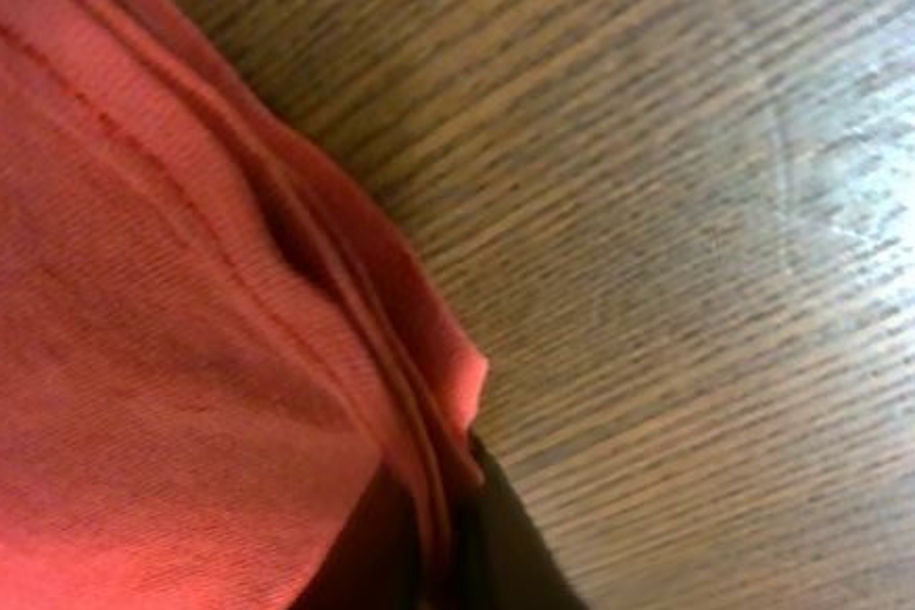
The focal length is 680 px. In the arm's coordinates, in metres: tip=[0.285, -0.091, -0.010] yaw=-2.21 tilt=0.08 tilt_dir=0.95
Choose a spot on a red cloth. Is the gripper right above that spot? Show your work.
Red cloth: pixel (120, 341)
Going straight down, the gripper lands at: (436, 477)
Gap right in the picture ≈ -0.041 m
Gap up in the picture ≈ 0.022 m
Picture right, in the arm's axes = (cos(yaw), sin(yaw)) = (cos(-2.21), sin(-2.21)) = (-0.597, -0.803)
Picture up, in the arm's axes = (-sin(yaw), cos(yaw)) = (0.803, -0.597)
Move = gap right × picture right + gap up × picture up = -0.041 × (-0.597, -0.803) + 0.022 × (0.803, -0.597) = (0.042, 0.020) m
New position = tip + move = (0.285, -0.091) + (0.042, 0.020) = (0.327, -0.071) m
Length of the move = √(0.042² + 0.020²) = 0.047 m
Lined up (within 0.02 m)? 0.047 ≥ 0.02, so no
